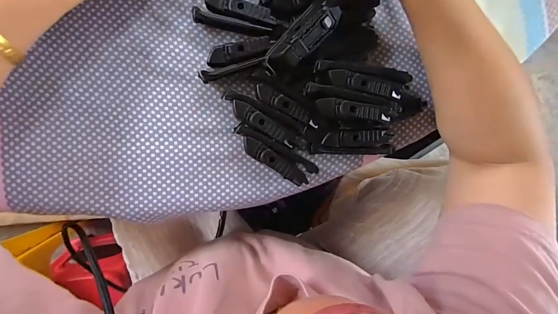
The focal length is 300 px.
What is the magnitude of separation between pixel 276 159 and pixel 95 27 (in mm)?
189

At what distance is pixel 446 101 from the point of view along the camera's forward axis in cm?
26.5

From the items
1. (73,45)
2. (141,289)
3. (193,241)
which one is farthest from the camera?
(193,241)

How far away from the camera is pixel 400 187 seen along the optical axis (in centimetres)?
40.5

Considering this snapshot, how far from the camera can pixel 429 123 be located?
29.5cm

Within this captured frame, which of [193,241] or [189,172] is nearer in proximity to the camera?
[189,172]

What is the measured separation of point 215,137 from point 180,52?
0.079m

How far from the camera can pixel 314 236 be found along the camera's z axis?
512mm

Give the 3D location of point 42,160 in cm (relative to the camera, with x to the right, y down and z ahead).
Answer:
(-19.9, 0.3, 25.5)

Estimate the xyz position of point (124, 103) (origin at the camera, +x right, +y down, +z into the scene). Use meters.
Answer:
(-0.134, -0.046, 0.262)

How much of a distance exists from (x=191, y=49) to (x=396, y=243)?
13.04 inches

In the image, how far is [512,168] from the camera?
0.847ft

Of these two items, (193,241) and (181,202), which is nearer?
(181,202)

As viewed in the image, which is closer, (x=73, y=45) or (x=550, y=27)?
(x=73, y=45)

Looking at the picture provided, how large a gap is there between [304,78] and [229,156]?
0.313 feet

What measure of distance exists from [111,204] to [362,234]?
317 millimetres

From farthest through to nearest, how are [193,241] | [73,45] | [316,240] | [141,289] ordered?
[316,240]
[193,241]
[141,289]
[73,45]

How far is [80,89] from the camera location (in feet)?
0.844

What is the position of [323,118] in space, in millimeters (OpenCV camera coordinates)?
(36, -32, 248)

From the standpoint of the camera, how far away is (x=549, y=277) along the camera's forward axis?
0.216 metres

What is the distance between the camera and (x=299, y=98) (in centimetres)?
26.2

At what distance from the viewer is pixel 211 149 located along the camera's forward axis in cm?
27.0

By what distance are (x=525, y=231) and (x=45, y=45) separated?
0.410 m
